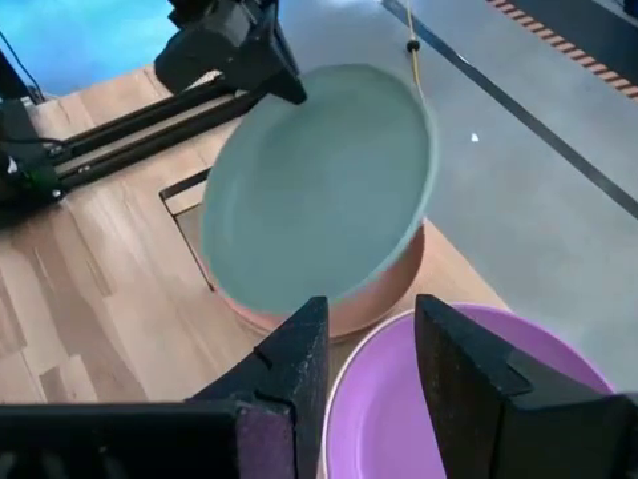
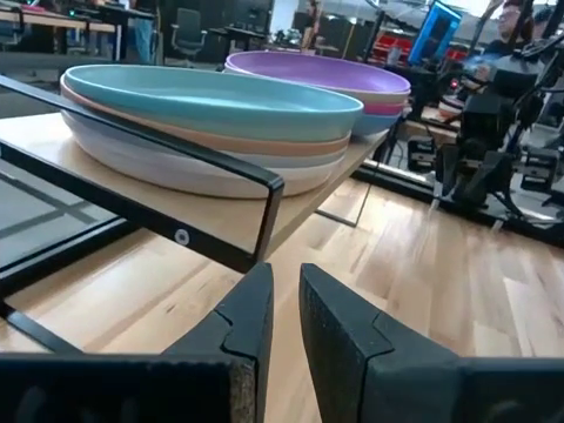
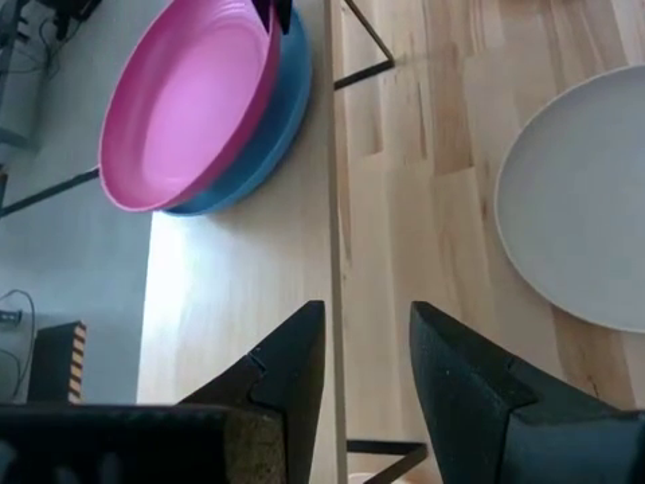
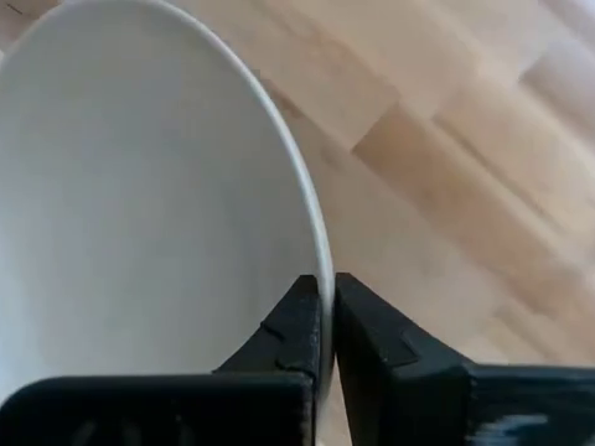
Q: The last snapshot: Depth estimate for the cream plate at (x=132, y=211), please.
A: 6.8 inches
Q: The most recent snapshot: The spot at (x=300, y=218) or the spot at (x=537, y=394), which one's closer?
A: the spot at (x=537, y=394)
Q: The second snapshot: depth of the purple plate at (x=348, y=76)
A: 18.5 inches
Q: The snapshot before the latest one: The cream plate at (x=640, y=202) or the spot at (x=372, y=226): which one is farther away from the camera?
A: the spot at (x=372, y=226)
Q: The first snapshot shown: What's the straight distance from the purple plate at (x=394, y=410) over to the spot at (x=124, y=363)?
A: 12.9 inches
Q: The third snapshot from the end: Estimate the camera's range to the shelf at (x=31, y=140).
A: 8.3 inches
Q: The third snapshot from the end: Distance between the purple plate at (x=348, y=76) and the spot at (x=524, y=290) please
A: 13.9 inches
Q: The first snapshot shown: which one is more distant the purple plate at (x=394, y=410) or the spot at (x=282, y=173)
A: the spot at (x=282, y=173)
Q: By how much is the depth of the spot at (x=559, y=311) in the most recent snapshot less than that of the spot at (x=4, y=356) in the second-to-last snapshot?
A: 86.7 inches
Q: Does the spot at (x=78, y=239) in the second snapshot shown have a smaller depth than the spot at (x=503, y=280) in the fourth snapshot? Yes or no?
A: no
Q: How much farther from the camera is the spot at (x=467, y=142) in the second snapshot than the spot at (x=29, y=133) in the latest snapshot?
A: 14.9 inches
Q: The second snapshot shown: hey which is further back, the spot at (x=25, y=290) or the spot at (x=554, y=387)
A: the spot at (x=25, y=290)
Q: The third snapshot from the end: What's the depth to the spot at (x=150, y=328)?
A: 11.7 inches
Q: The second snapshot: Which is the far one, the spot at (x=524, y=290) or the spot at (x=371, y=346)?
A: the spot at (x=524, y=290)
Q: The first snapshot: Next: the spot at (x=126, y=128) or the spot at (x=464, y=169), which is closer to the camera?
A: the spot at (x=126, y=128)
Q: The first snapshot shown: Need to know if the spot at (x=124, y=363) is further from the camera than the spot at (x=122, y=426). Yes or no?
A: yes
